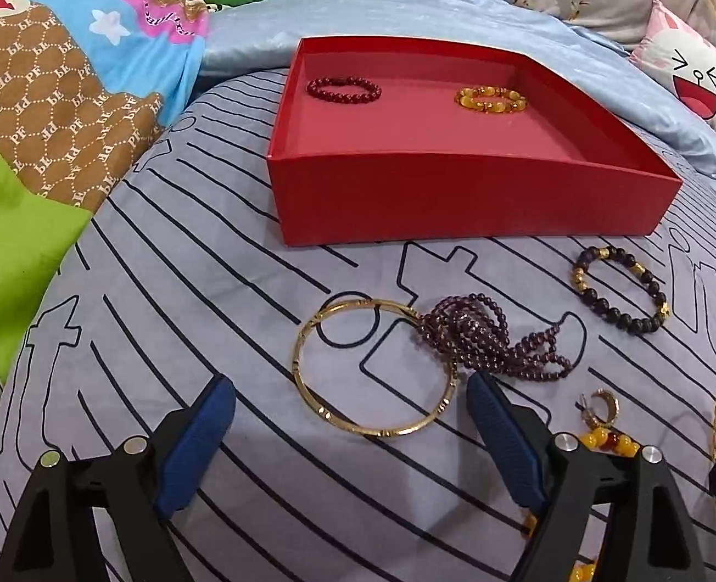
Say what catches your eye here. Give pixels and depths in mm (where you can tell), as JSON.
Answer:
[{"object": "thin gold bangle", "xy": [375, 367]}, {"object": "yellow bracelet", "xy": [490, 99]}, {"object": "red tray", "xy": [457, 189], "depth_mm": 132}, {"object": "dark red bracelet", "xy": [343, 88]}]

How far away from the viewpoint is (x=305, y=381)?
0.393ft

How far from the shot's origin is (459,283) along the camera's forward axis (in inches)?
5.75

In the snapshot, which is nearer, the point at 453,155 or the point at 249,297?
the point at 453,155

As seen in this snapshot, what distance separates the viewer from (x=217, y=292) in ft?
0.46

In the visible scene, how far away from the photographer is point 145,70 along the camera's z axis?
0.26 m

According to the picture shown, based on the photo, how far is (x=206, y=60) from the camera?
0.29m

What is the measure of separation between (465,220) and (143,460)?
0.15 m

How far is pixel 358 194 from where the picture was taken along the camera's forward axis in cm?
13.1

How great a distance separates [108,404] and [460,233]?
0.577ft

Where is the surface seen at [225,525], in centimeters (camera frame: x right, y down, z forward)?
(-4.3, 7.9, 8.6)

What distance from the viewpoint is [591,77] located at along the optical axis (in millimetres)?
312

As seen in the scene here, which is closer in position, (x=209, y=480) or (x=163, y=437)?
(x=163, y=437)

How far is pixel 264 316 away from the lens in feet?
0.44

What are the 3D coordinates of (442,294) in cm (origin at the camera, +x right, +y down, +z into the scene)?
(3.7, 0.2, 14.3)

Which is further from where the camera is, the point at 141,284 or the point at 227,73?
the point at 227,73

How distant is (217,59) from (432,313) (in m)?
0.36

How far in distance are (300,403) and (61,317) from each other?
0.14 meters
